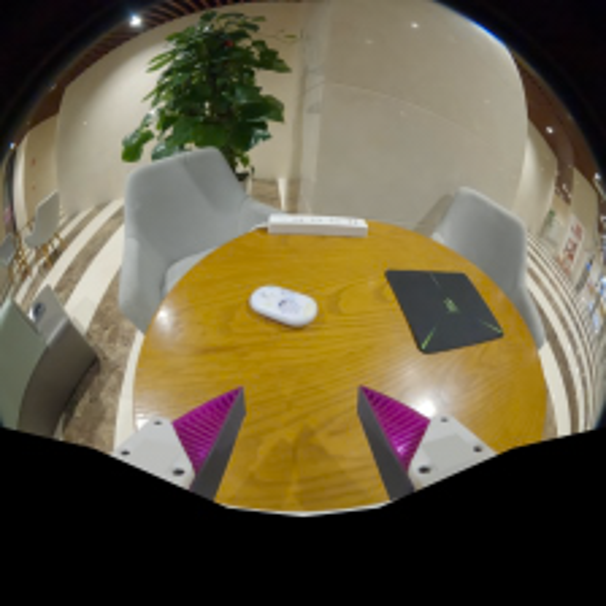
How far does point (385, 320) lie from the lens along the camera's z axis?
1.202 ft

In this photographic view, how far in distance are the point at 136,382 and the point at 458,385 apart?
0.47 m

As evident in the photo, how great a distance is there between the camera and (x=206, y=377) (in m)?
0.28

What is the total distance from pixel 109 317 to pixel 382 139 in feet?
6.07

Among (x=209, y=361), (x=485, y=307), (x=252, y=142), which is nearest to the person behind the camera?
(x=209, y=361)

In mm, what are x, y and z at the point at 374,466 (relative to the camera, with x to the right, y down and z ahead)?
(81, 187, 211)

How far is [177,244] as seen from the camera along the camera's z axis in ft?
2.96

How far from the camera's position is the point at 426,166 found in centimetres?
84.2

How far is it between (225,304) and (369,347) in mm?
231

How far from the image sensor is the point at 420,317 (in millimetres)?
372

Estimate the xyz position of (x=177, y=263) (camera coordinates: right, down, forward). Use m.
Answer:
(-0.542, -0.165, 0.907)

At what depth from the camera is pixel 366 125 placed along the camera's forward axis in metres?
0.71

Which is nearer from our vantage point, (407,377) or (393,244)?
(407,377)

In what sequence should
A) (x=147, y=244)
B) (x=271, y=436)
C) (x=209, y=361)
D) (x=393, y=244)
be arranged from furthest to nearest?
(x=147, y=244)
(x=393, y=244)
(x=209, y=361)
(x=271, y=436)

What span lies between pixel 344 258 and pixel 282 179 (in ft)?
10.18

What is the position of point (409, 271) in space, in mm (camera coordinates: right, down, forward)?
(224, -64, 462)

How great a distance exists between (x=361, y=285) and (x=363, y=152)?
0.70 metres

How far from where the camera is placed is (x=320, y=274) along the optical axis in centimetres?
43.4

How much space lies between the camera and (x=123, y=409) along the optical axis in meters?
0.81

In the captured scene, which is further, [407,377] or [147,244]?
[147,244]

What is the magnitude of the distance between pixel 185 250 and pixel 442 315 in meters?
0.99

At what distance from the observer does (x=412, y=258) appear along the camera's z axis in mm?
505

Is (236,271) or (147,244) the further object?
(147,244)
